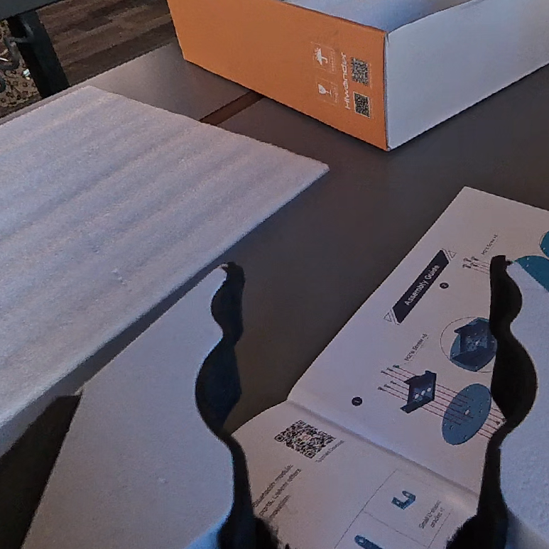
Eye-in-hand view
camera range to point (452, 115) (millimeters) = 464
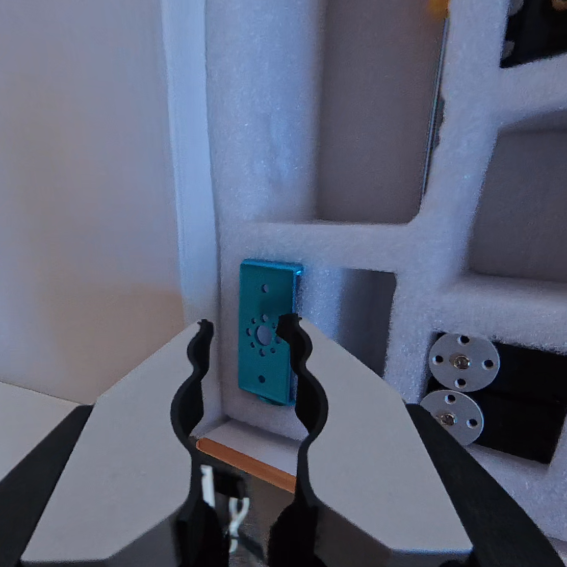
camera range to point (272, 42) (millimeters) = 164
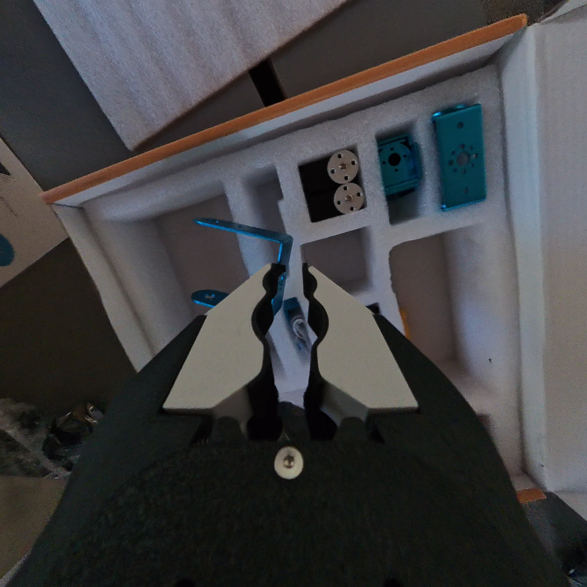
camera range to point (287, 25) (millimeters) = 191
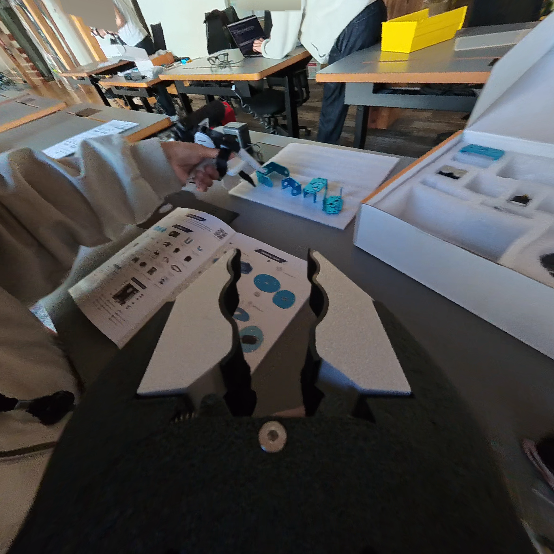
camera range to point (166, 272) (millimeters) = 419
